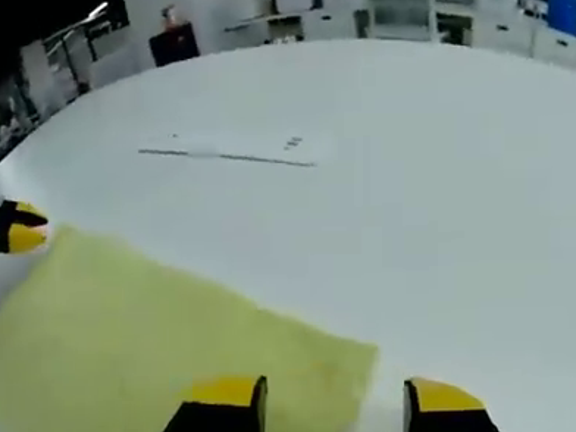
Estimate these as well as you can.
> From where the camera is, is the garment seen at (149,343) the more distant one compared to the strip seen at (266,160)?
no
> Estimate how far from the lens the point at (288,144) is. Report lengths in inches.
12.9 in
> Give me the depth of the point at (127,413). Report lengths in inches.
5.5 in
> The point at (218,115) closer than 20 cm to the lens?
no
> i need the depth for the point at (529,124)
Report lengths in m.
0.282 m
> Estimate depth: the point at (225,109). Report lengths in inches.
18.2 in
